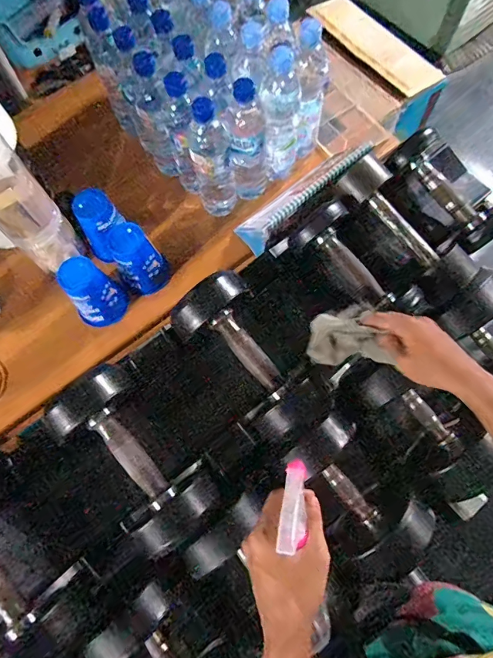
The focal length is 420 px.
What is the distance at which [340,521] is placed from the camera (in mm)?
744

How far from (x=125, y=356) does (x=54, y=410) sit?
0.11 metres

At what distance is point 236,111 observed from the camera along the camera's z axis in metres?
0.64

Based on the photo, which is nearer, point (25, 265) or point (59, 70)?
point (25, 265)

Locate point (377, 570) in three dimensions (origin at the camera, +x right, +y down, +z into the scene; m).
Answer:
(0.218, 0.401, 0.701)

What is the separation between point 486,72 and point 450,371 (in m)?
1.73

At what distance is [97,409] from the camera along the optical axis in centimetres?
54.6

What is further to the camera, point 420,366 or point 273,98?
point 273,98

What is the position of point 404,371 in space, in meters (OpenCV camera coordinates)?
(0.187, 0.050, 0.497)

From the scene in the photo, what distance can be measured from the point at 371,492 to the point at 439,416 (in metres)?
0.19

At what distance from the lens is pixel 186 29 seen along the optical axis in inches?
27.50

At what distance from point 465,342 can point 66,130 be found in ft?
2.92

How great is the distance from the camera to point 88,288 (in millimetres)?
646

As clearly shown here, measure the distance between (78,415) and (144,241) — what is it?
28.4 centimetres

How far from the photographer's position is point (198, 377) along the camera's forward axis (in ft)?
2.07

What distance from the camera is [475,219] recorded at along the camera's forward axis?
0.66 meters

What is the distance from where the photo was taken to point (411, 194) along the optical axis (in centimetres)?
70.4

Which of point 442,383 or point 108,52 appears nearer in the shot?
point 442,383

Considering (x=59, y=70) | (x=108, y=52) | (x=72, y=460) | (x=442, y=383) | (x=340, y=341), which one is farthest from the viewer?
(x=59, y=70)

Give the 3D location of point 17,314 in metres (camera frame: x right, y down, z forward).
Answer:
(-0.401, -0.025, 0.736)

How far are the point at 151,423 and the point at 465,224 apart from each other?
22.61 inches

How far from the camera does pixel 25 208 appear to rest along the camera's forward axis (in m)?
0.60

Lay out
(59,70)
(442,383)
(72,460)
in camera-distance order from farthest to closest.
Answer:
(59,70) → (72,460) → (442,383)
